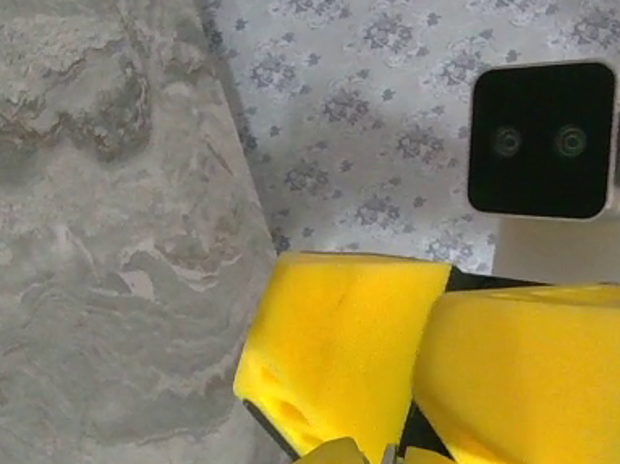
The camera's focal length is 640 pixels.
Which is closest to the camera between the spot at x=300, y=162 and the spot at x=76, y=162? spot at x=76, y=162
Give the depth of the spot at x=607, y=459 relative to the camera. (Unit: inches) Round it. Leave out the unit. 3
I want to know how far the spot at x=209, y=338 is from the camera. (Unit: inches) Round it. Leave out the unit. 20
